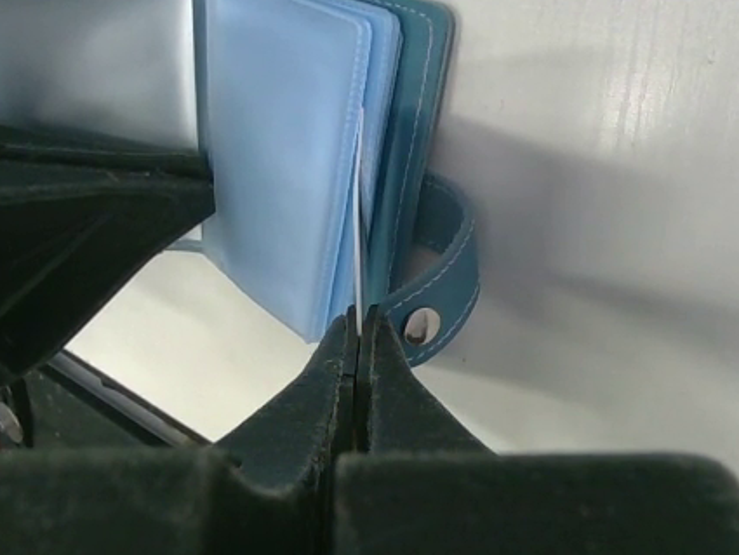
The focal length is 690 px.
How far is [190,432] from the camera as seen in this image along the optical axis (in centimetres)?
31.5

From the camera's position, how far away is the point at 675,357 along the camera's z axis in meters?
0.153

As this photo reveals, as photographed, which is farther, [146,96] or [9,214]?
[146,96]

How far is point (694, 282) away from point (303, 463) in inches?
4.09

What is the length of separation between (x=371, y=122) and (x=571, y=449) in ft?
0.329

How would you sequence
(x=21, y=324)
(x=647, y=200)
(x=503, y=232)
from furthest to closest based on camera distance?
1. (x=21, y=324)
2. (x=503, y=232)
3. (x=647, y=200)

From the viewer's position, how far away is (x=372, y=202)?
17.7cm

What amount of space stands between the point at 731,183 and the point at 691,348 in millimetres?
39

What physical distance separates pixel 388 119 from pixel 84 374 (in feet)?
0.868

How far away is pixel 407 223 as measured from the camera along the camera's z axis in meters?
0.179

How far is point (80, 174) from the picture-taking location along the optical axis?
18.5 cm

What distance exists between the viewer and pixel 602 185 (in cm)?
14.8

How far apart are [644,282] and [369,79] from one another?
0.079m

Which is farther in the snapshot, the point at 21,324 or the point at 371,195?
the point at 21,324

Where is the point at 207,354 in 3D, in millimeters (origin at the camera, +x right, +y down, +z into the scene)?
(-65, 31, 280)

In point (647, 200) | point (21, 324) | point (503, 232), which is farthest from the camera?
point (21, 324)

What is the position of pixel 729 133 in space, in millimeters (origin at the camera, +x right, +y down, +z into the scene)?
(70, -28, 128)

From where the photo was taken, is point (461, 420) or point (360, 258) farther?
point (461, 420)

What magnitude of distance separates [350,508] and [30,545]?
0.049 ft

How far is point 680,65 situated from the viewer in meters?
0.128

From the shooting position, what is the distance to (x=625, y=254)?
151 millimetres

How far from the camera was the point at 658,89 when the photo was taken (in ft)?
0.436

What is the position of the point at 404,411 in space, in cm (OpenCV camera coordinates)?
(0.5, 1.8, 9.4)
